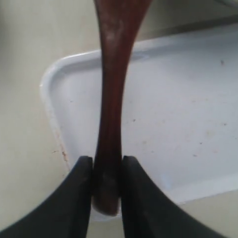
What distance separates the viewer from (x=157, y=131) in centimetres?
23.4

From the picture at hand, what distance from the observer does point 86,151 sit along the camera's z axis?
0.231 m

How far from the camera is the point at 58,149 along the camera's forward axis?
22.6 centimetres

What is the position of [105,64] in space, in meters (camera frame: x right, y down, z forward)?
(-0.005, -0.020, 0.088)

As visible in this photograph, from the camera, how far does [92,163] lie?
4.24 inches

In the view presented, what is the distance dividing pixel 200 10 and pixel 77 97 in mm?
116

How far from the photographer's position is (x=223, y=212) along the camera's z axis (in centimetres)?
32.4

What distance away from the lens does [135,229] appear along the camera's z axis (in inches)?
3.03

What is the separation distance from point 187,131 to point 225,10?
0.110 metres

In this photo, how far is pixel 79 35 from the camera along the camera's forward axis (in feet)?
0.575

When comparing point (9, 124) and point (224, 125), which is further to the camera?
point (224, 125)

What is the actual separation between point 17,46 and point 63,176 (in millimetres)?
131

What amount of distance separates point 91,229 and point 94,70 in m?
0.197

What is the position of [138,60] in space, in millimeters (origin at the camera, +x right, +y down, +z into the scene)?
(16, -47, 193)

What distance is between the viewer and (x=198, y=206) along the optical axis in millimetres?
308

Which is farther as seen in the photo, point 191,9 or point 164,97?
point 164,97

